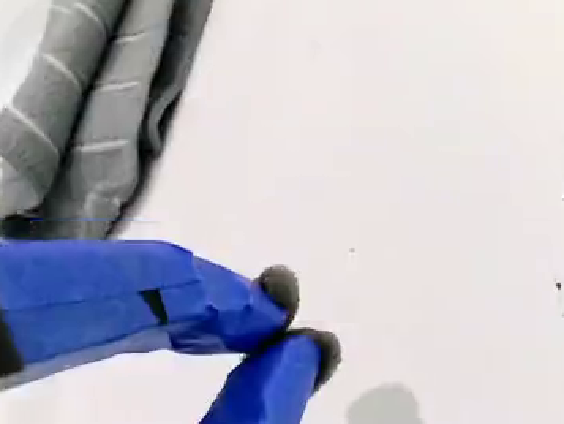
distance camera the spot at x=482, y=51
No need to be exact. Approximately 17 centimetres.
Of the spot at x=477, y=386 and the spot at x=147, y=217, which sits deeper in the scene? It would be the spot at x=147, y=217.
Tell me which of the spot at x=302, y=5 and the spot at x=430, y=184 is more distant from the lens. The spot at x=302, y=5 is the more distant one.
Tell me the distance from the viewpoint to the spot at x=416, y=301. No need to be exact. Depth: 16 centimetres.
